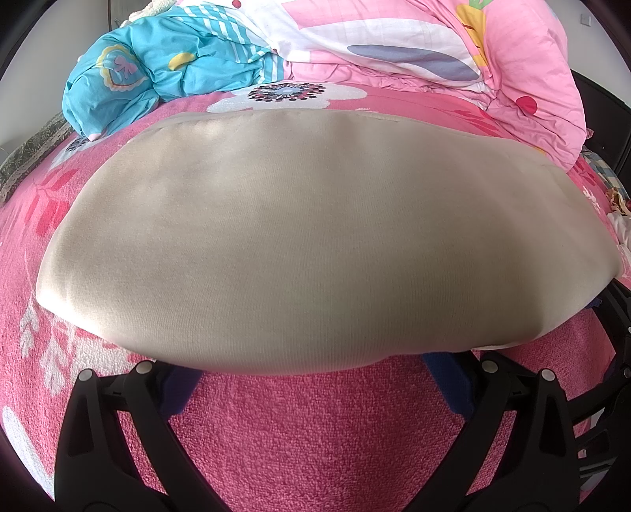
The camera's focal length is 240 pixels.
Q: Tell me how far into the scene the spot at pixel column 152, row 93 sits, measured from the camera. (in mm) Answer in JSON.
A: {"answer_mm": 328}
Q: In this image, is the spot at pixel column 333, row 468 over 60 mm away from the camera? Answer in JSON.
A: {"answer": true}
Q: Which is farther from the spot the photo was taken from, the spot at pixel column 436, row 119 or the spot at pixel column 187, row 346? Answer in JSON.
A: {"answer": "spot at pixel column 436, row 119"}
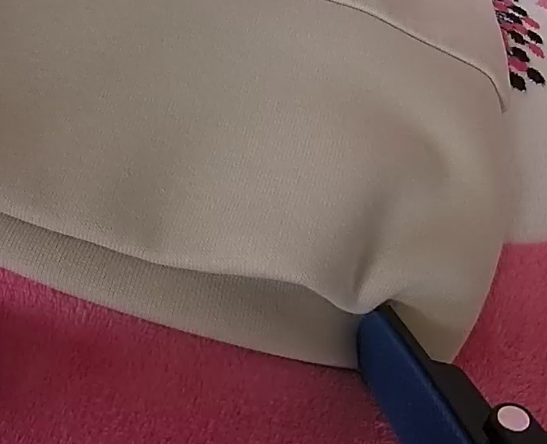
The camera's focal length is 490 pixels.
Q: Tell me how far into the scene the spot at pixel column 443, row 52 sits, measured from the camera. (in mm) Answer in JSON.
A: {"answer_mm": 131}
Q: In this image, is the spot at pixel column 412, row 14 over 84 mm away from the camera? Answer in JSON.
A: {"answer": true}
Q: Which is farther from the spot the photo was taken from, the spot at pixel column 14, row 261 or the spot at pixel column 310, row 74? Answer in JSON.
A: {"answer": "spot at pixel column 310, row 74"}
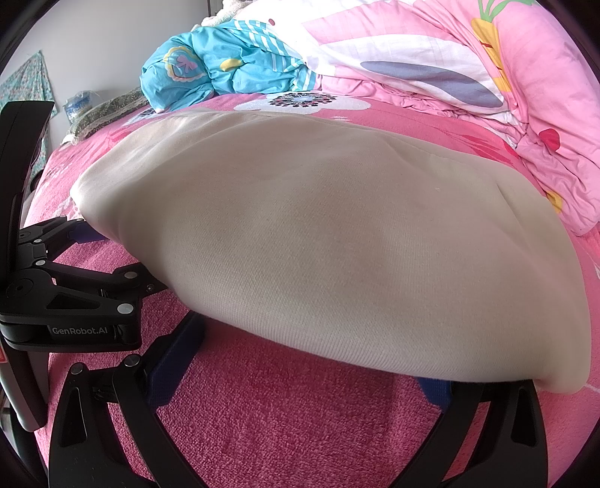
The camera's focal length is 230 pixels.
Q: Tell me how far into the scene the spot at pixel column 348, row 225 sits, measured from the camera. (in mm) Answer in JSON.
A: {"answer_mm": 84}
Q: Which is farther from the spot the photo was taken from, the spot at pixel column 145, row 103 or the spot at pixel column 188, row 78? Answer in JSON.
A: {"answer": "spot at pixel column 145, row 103"}
